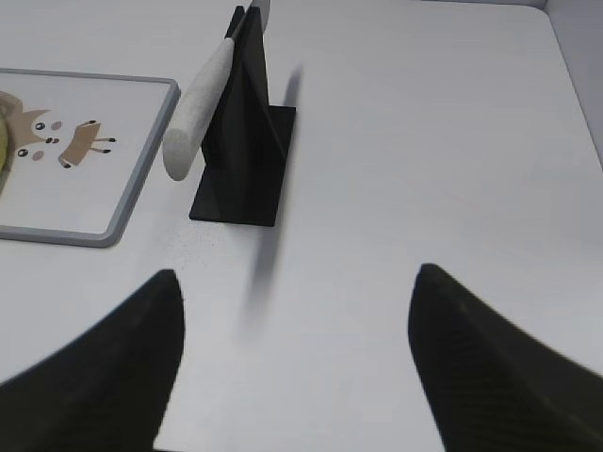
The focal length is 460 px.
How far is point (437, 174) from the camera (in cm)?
44.4
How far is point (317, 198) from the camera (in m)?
0.430
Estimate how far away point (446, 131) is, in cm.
47.6
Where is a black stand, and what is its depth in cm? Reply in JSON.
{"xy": [248, 138], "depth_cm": 40.4}
